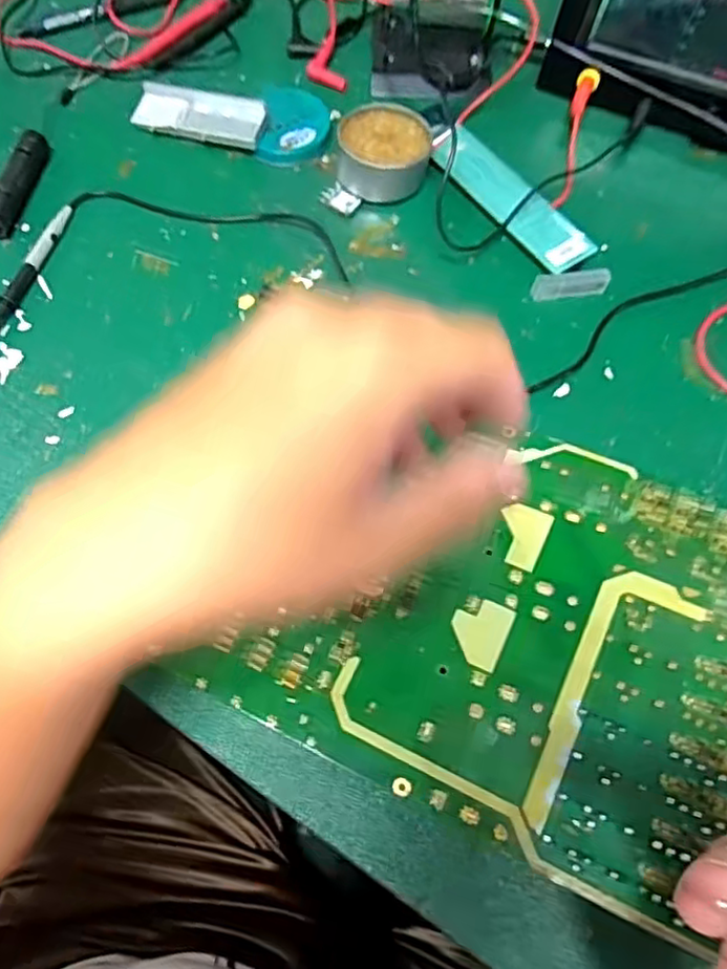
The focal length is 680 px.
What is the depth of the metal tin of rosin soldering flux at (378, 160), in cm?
47.3
